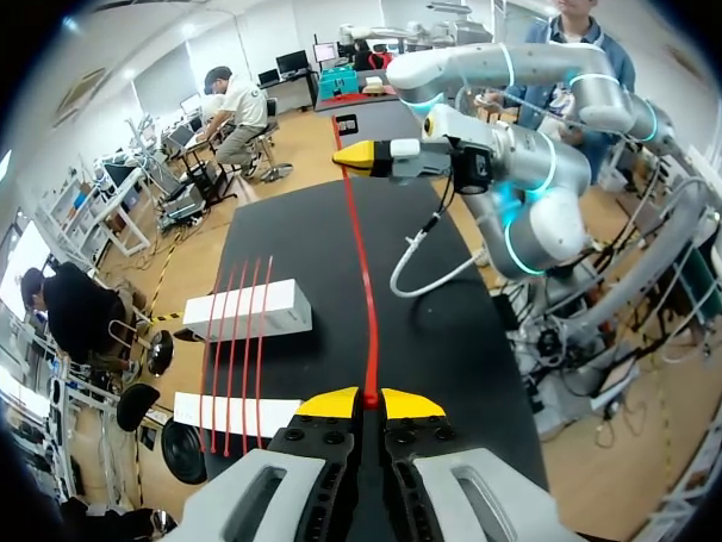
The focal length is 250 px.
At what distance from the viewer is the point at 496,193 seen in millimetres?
332

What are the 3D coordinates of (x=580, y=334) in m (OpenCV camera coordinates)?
(1.019, 0.283, 0.814)

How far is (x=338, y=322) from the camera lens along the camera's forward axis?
52.6 cm

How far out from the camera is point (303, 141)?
9.697 ft

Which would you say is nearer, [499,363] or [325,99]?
[499,363]

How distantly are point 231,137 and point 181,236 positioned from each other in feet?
3.806

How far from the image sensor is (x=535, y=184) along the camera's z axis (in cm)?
28.3

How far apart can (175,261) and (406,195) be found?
2288 millimetres

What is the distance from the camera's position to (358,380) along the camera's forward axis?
447mm

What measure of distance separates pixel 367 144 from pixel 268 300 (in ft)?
1.076

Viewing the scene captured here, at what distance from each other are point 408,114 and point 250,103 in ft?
4.359

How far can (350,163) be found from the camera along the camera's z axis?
0.876 feet

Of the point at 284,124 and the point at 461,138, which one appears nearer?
the point at 461,138

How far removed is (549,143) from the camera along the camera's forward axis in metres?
0.252

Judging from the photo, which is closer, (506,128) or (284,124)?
(506,128)

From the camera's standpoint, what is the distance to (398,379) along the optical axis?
1.432 ft

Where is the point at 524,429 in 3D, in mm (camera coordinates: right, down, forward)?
(304, 296, 328)
